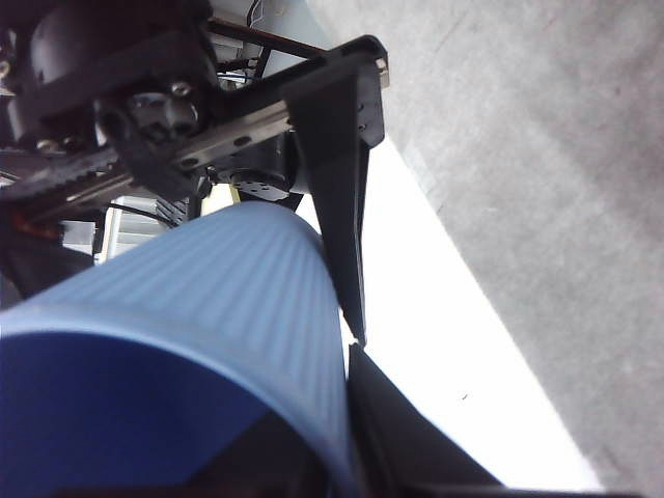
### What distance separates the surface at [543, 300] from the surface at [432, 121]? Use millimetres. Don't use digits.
one hundred sixty-nine millimetres

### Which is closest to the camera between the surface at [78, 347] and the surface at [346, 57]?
the surface at [78, 347]

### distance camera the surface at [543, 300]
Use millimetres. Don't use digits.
two hundred eighty-two millimetres

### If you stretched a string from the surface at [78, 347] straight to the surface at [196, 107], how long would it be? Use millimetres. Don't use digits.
seventy-five millimetres

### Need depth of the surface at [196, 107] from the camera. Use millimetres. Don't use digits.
one hundred forty-three millimetres

